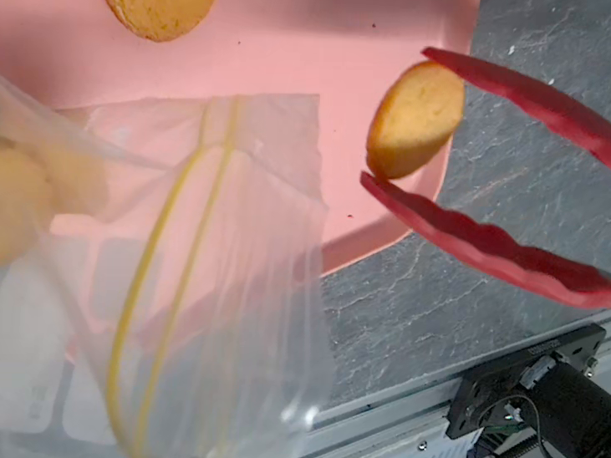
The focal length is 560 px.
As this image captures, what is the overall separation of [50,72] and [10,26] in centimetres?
2.0

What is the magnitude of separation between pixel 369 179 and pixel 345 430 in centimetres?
28.3

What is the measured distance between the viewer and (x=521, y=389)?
0.562 m

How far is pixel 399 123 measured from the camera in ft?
0.644

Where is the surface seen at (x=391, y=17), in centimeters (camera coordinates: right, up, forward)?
(3.6, 9.0, 26.3)

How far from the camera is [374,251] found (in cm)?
32.3

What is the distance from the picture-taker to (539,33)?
1.137ft

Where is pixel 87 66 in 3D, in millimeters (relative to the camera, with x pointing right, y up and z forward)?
(-76, 53, 180)

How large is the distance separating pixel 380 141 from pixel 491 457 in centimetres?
51.5

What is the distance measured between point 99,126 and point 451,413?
424 mm

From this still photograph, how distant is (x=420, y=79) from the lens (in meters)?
0.193

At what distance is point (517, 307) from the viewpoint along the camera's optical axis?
50.8 cm

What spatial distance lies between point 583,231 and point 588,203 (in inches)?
1.20

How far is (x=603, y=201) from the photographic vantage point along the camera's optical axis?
51.0cm

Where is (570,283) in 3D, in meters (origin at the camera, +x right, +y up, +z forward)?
(0.078, -0.015, 0.204)

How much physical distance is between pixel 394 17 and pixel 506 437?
47.4cm

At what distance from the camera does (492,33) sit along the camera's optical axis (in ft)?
1.050

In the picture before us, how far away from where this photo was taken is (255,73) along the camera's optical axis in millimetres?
230
